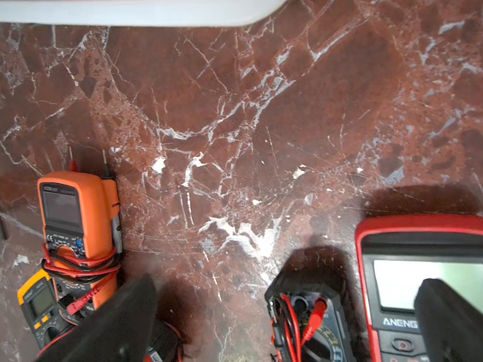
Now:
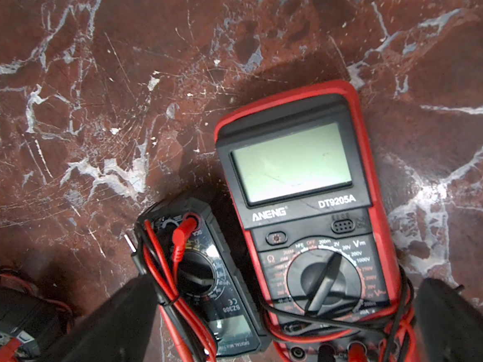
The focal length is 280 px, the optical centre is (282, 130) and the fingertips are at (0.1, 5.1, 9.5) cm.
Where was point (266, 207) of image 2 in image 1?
[399, 316]
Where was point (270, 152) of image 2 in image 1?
[412, 271]
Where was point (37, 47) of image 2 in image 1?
[208, 125]
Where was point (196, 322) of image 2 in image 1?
out of view
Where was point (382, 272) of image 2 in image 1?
out of view
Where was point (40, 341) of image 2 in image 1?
out of view
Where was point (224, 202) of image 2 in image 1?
[346, 290]
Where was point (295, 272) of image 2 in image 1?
out of view
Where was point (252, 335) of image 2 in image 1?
out of view
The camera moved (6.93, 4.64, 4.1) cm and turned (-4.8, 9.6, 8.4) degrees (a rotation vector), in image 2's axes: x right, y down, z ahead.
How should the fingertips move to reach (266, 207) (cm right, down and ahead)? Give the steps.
Same point in image 1: (399, 316)
Lens distortion: small
Corrected for the turn = (399, 316) rotated by (4.8, -9.6, -8.4) degrees = (364, 261)
Parallax in x = 364 − 266 = 98 px
Pixels from centre = 364 − 282 = 82 px
Depth = (focal length × move right − pixels from centre × move ahead) / parallax = (280 × 6.93 − 82 × 4.1) / 98 = (1940.4 − 336.2) / 98 = 1604.2 / 98 = 16.4 cm
Right of the camera ≈ -0.9 cm
Down from the camera ≈ 4.2 cm
Offset = (right, down, depth) − fingertips = (-0.9, 4.2, 16.4) − (0.1, 5.1, 9.5) = (-1.0, -0.9, 6.9) cm
If I closed now, would that point be between the fingertips? no
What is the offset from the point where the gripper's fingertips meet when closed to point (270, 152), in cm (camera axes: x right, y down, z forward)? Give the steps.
Same point in image 1: (412, 271)
Lens distortion: small
Corrected for the turn = (412, 271) rotated by (4.8, -9.6, -8.4) degrees = (371, 220)
Parallax in x = 371 − 270 = 101 px
Pixels from centre = 371 − 282 = 89 px
Depth = (focal length × move right − pixels from centre × move ahead) / parallax = (280 × 6.93 − 89 × 4.1) / 101 = (1940.4 − 364.9) / 101 = 1575.5 / 101 = 15.6 cm
Right of the camera = (x − centre x) × depth / focal length = (270 − 282) × 15.6 / 280 = -0.7 cm
Down from the camera = (y − centre y) × depth / focal length = (152 − 130) × 15.6 / 280 = 1.2 cm
Offset = (right, down, depth) − fingertips = (-0.7, 1.2, 15.6) − (0.1, 5.1, 9.5) = (-0.8, -3.9, 6.1) cm
If I closed now, would that point be between the fingertips? no
